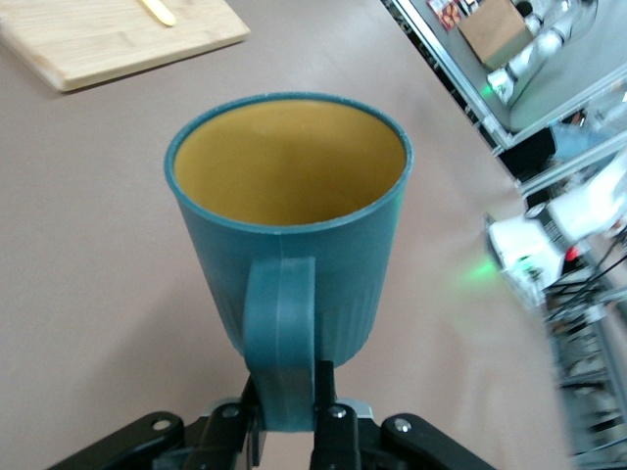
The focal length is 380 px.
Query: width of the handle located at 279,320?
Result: 0.018 m
